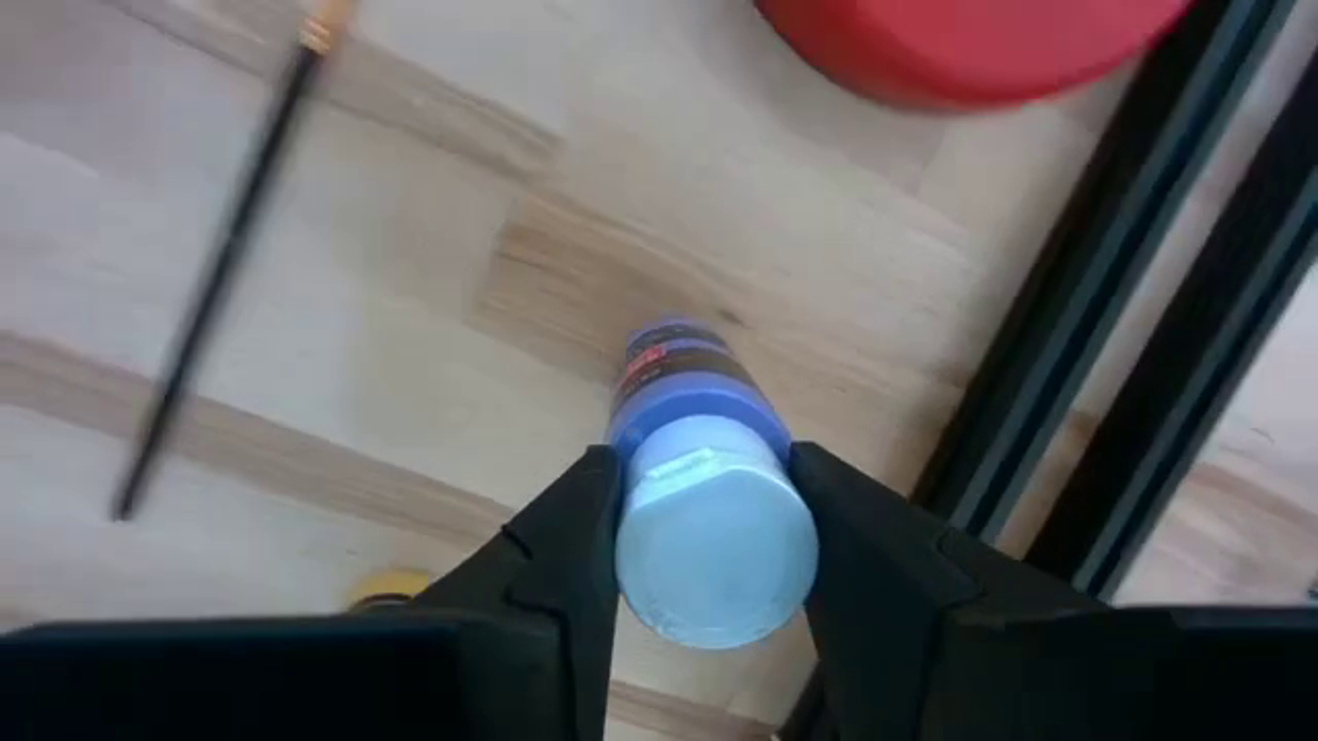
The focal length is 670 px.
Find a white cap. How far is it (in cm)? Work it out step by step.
Location: (715, 562)
Opposite edges: (716, 416), (716, 647)
Apparent size = 647 - 416 = 231 px
True size ≈ 3.2 cm
Depth = focal length × true size / apparent size = 670 × 3.2 / 231 = 9.3 cm
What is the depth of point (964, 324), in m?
0.21
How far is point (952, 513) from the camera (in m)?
0.20
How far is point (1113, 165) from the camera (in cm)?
19.3
